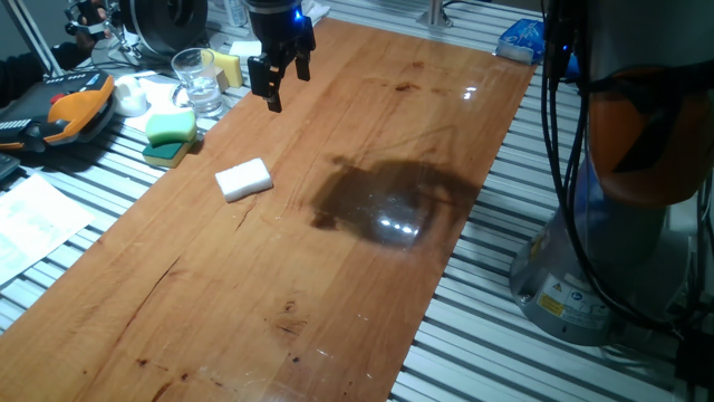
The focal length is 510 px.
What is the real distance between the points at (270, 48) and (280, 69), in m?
0.036
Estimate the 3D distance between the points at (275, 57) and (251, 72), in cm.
4.0
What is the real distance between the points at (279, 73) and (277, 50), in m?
0.032
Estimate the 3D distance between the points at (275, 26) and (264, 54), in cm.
4.7
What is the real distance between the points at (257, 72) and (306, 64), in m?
0.124
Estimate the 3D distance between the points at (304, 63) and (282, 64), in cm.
8.3
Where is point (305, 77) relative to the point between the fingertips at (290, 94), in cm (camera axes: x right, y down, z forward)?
2.2, -3.2, 1.9
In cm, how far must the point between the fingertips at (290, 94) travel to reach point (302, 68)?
4.8
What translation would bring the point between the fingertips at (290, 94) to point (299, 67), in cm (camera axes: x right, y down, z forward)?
1.4, -4.6, 0.9
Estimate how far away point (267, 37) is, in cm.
72.2
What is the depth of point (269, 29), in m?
0.711
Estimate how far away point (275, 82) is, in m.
0.764
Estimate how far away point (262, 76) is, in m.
0.732
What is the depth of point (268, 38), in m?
0.723
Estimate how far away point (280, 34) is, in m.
0.717
